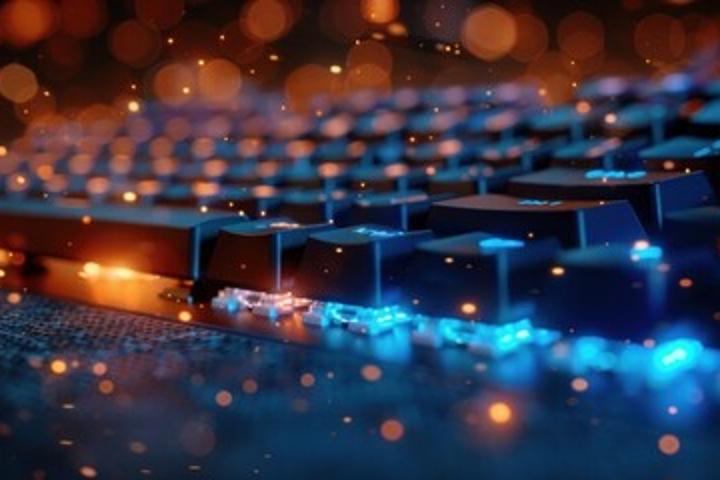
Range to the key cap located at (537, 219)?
0.24 meters.
